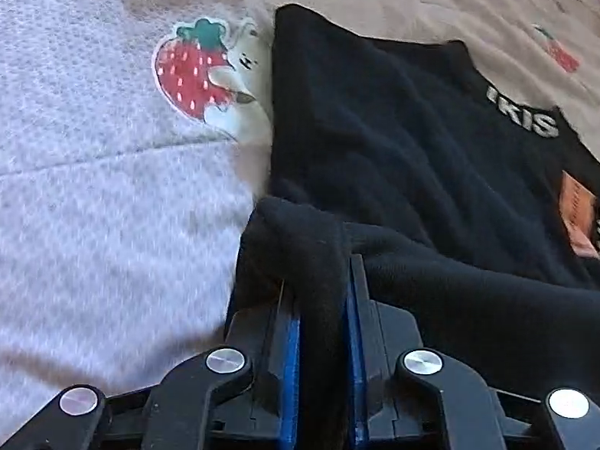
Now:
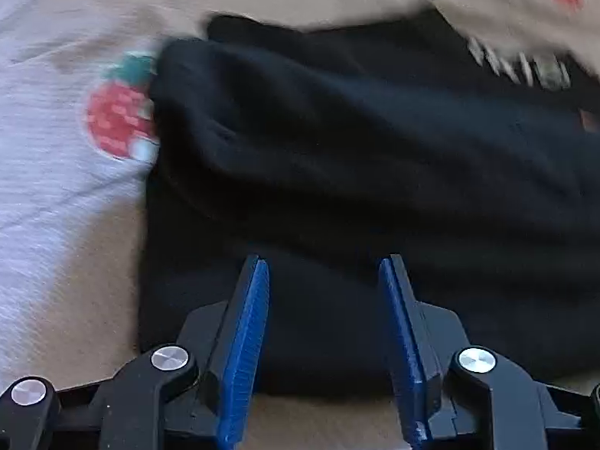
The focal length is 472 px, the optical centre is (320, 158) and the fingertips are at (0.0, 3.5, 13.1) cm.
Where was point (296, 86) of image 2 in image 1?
[354, 91]
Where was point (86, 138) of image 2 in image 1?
[159, 91]
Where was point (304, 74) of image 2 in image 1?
[362, 81]
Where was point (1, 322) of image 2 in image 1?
[67, 260]
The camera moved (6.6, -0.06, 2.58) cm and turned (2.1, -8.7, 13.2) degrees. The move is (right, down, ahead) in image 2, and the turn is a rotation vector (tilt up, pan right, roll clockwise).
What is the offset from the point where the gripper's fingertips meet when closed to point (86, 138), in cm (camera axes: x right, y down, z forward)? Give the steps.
In image 1: (159, 91)
Lens distortion: too large to triangulate
Depth ≈ 21.8 cm
Right of the camera ≈ -11.8 cm
Down from the camera ≈ -1.0 cm
Offset = (right, down, depth) - fingertips = (-11.8, -1.0, 21.8) - (0.0, 3.5, 13.1) = (-11.8, -4.5, 8.7) cm
Between the fingers? no
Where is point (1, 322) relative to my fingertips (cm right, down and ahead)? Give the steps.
In image 1: (67, 260)
Lens distortion: too large to triangulate
Depth ≈ 15.0 cm
Right of the camera ≈ -12.8 cm
Down from the camera ≈ 6.6 cm
Offset = (right, down, depth) - fingertips = (-12.8, 6.6, 15.0) - (0.0, 3.5, 13.1) = (-12.8, 3.1, 1.9) cm
Between the fingers? no
